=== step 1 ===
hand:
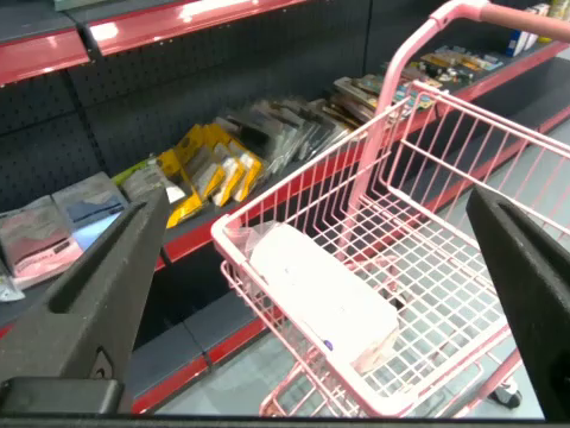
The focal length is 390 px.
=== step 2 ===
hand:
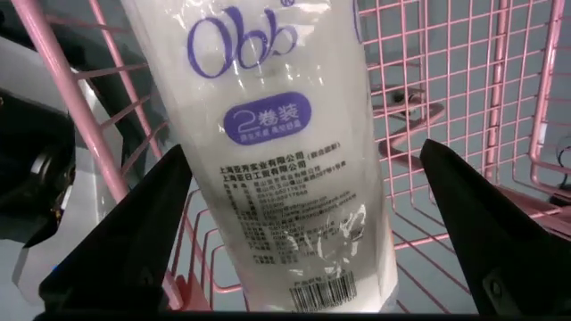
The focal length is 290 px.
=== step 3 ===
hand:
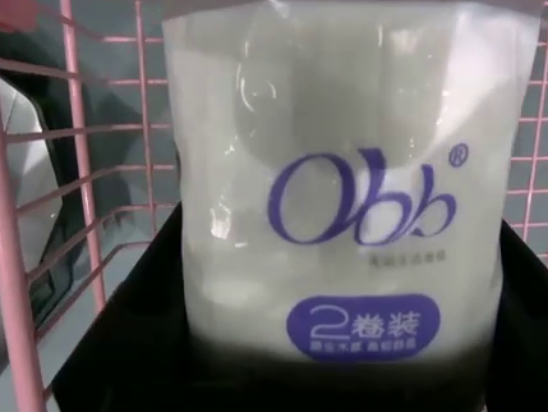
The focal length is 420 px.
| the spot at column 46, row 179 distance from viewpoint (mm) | 609 |
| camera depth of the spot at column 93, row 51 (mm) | 758 |
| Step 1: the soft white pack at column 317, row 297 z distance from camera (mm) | 455 |
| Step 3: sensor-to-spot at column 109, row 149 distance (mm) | 827 |
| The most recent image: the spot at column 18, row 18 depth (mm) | 130 |
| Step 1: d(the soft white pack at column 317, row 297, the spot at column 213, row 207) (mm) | 452 |
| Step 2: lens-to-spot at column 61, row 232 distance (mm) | 644 |
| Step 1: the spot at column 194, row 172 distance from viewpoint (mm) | 892 |
